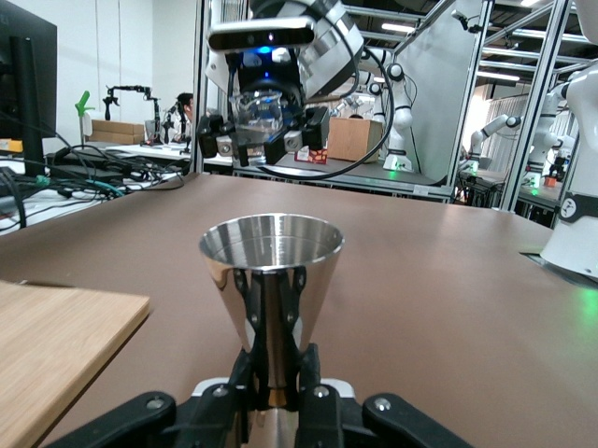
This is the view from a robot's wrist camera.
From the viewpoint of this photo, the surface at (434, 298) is 50.1 cm away.
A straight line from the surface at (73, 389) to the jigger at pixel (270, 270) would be 24.0 cm long.
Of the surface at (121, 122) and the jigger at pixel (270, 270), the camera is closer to the jigger at pixel (270, 270).
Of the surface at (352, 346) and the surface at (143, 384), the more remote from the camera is the surface at (352, 346).
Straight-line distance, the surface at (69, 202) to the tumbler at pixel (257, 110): 64.2 cm.
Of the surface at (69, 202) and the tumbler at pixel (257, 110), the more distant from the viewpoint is the surface at (69, 202).
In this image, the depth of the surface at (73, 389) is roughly 25.3 cm.
